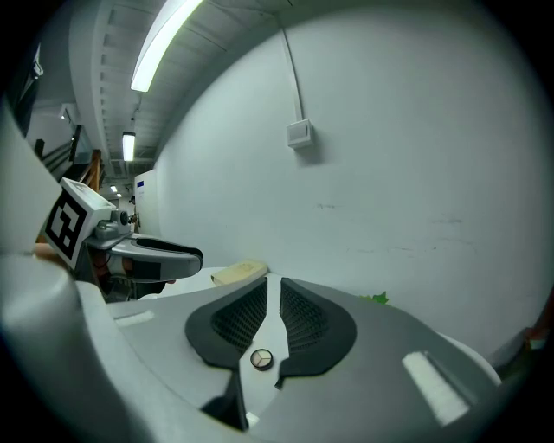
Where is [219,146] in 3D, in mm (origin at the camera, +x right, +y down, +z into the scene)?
(-363, -443, 727)

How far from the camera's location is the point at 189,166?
1.00 m

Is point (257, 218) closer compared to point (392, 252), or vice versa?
point (392, 252)

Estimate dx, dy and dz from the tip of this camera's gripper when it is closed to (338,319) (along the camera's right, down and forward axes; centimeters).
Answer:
(3.8, -0.1, -5.4)

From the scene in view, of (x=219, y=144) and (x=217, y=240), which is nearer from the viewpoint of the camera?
(x=219, y=144)

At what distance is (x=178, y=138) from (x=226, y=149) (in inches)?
43.43

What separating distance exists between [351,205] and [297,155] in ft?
0.89

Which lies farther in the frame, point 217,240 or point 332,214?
point 217,240

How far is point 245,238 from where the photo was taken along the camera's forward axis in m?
0.68

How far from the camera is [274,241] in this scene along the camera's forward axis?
1.899ft

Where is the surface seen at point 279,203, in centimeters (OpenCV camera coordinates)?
(0.9, -5.5, 54.3)

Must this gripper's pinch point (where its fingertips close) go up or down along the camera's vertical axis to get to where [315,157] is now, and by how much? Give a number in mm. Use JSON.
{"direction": "up", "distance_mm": 268}

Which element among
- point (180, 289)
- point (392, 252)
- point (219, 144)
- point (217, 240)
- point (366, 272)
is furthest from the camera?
point (217, 240)

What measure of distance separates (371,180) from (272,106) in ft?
1.73

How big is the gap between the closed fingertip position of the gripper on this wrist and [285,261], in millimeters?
477

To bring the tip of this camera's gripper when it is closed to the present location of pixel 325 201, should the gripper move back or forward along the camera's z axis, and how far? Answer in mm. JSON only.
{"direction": "forward", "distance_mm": 333}

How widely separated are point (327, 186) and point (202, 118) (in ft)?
3.75

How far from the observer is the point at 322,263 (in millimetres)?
467

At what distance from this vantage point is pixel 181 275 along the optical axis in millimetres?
119

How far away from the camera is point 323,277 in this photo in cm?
46.7

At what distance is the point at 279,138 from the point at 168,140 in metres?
2.08

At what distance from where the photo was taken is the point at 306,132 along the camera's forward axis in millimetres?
397

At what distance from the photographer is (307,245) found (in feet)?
1.62

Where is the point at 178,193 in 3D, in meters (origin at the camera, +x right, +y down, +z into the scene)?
(-1.063, -0.255, 1.210)

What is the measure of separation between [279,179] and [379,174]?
14.38 inches

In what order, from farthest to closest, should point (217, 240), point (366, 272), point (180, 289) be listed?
point (217, 240) → point (180, 289) → point (366, 272)

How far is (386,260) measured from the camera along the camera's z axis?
0.34 meters
